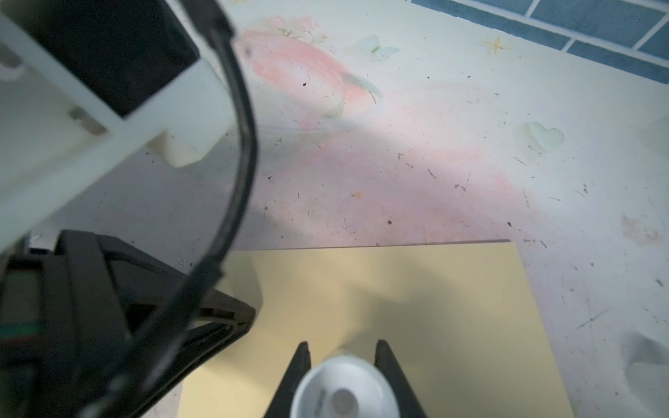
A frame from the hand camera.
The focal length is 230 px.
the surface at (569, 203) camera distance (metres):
0.196
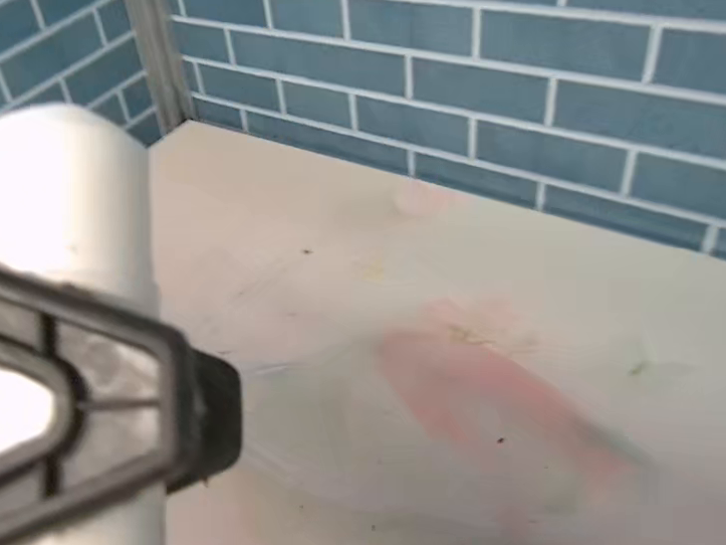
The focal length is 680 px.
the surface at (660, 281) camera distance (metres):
0.508
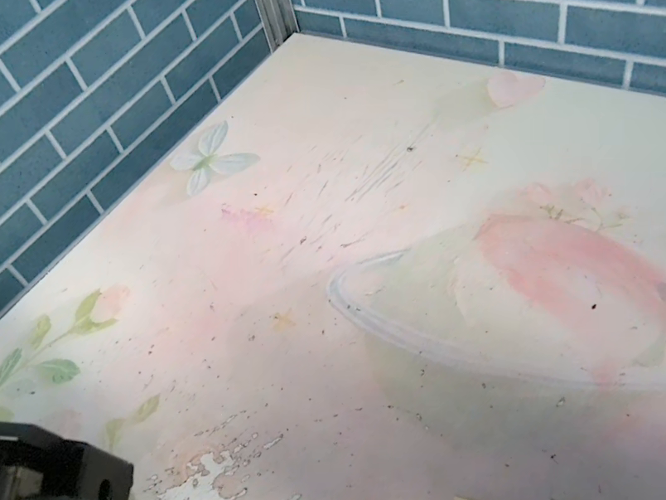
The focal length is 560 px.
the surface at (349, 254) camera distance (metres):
0.503
